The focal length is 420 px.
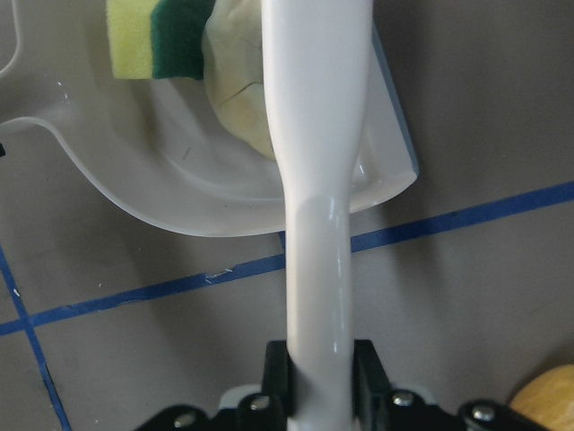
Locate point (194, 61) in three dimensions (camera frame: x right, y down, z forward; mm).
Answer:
(-53, -88, 235)

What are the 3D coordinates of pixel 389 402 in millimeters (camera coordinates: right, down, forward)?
(28, 50, 113)

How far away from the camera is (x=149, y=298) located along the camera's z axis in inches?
11.95

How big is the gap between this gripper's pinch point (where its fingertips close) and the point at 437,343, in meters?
0.124

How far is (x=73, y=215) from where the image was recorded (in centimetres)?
30.7

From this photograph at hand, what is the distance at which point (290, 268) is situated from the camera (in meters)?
0.149

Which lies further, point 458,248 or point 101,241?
point 101,241

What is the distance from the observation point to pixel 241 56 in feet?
0.757

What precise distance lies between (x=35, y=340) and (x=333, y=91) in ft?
1.093

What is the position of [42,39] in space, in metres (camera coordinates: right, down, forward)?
(-0.130, -0.094, 0.220)

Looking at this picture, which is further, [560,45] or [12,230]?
[12,230]

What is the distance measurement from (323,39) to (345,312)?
9.4cm

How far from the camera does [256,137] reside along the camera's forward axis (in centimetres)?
24.3

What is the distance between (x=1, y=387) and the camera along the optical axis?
14.39 inches

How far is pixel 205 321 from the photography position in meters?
0.295

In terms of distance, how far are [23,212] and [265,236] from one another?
19.5 centimetres

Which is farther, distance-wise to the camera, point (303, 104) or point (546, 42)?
point (546, 42)

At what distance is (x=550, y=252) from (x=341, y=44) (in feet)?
0.557

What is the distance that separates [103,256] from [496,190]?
0.873 feet

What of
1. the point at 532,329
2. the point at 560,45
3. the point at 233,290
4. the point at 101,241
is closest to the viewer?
the point at 560,45

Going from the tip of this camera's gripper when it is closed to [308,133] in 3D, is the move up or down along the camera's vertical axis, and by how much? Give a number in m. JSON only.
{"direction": "up", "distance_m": 0.087}

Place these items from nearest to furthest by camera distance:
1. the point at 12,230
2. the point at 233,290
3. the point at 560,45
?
the point at 560,45 < the point at 233,290 < the point at 12,230

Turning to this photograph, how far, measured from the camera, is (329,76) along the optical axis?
144 mm

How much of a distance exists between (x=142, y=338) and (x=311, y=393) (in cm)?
21.2

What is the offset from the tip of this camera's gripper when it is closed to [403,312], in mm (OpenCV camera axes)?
(58, 1, 95)

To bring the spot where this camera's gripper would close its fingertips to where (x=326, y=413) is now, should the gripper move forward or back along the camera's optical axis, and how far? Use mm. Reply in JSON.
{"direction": "back", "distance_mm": 22}

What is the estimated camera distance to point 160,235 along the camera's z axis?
291 millimetres
